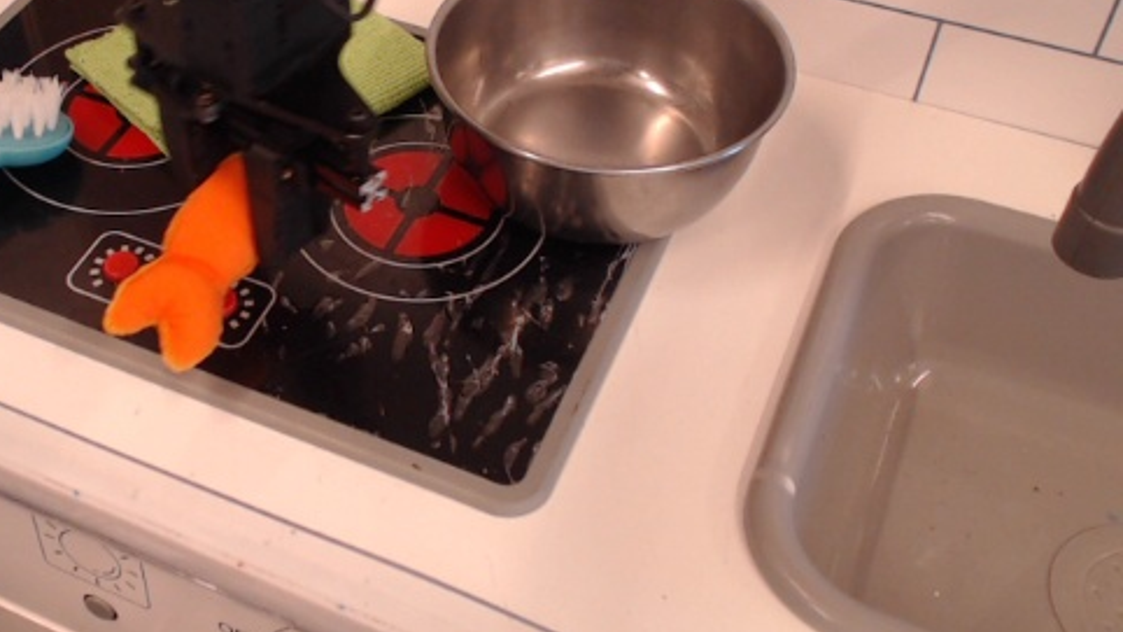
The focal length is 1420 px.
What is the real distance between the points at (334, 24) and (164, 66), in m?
0.062
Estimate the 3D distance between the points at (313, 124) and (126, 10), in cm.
8.4
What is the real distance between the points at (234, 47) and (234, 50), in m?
0.001
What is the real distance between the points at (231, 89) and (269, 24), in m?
0.023
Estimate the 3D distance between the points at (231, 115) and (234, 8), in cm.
5.0
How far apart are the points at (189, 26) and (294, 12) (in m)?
0.030
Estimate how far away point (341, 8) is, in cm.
41.9
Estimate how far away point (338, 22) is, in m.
0.421
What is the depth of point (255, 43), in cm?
39.5
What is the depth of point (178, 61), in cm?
42.1
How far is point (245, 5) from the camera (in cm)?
38.6
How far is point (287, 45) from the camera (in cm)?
40.7
